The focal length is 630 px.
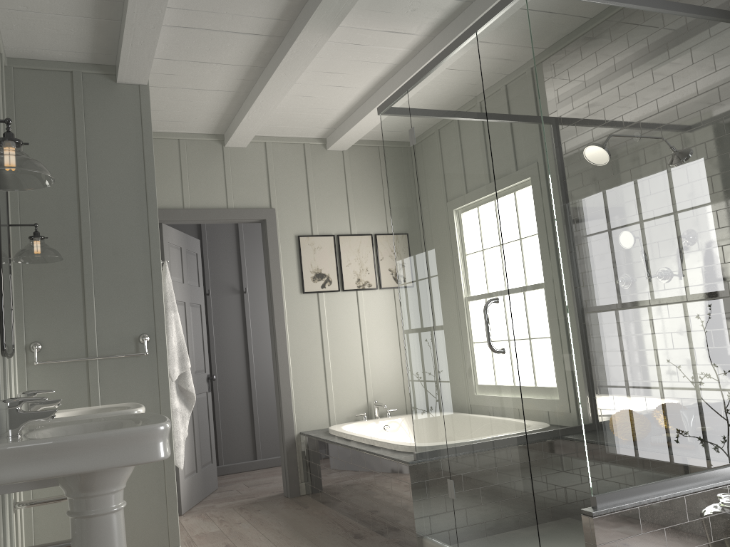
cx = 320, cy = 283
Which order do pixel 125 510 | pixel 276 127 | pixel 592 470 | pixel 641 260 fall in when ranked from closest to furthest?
pixel 592 470 → pixel 641 260 → pixel 125 510 → pixel 276 127

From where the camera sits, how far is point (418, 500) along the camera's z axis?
321 centimetres

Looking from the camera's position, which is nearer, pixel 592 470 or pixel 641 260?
pixel 592 470

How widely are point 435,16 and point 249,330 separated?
354 centimetres

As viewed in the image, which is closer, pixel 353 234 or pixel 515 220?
pixel 515 220

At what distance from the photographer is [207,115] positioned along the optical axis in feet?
14.6

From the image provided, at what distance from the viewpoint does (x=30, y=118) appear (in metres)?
3.40

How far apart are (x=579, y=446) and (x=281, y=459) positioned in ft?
9.64

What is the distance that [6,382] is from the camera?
2628 mm

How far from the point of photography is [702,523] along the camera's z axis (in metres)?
2.24

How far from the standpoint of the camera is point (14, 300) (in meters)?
3.25

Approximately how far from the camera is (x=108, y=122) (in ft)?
11.6

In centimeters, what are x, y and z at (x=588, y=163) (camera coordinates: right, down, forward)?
(99, -44, 233)

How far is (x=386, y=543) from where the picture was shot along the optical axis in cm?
340

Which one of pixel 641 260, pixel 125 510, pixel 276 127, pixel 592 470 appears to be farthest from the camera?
pixel 276 127

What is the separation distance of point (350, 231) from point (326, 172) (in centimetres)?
52

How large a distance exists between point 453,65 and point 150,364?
2.18m

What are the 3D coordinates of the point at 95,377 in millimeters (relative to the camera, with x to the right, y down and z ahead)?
(-1197, 501, 3339)

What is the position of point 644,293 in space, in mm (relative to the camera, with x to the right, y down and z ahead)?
(1206, 36, 2345)

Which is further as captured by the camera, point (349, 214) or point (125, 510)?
point (349, 214)

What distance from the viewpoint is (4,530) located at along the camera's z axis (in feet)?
7.70

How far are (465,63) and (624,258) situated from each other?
1.05m

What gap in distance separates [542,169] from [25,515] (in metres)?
2.90
